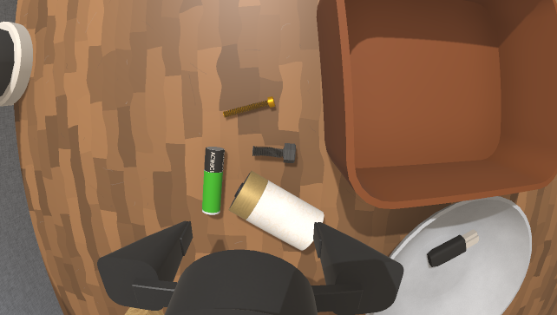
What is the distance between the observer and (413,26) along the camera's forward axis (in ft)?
0.626

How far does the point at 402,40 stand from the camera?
193 mm

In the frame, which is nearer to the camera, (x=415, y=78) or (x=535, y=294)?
(x=415, y=78)

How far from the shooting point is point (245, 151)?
0.216m

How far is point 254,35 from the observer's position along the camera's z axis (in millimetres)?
198

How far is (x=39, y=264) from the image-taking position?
440 mm

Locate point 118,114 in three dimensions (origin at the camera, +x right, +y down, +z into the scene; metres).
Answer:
(-0.131, -0.036, 0.211)

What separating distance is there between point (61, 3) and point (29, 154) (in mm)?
155

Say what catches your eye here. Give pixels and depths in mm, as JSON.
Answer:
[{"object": "bowl", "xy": [456, 285], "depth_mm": 234}, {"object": "battery", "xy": [276, 211], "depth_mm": 190}, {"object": "bin", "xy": [440, 76], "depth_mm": 198}, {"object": "plug", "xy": [452, 248], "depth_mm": 212}, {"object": "bolt", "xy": [278, 152], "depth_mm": 206}]

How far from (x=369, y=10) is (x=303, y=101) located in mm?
86

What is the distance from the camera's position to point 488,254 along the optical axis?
0.221 meters

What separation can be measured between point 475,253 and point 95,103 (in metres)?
0.375

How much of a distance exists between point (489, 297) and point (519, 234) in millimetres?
75

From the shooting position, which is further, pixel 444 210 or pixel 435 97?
pixel 435 97

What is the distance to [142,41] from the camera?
0.199m

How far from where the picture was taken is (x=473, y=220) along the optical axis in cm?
21.4

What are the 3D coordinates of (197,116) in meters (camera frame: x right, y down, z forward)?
(-0.061, -0.031, 0.211)
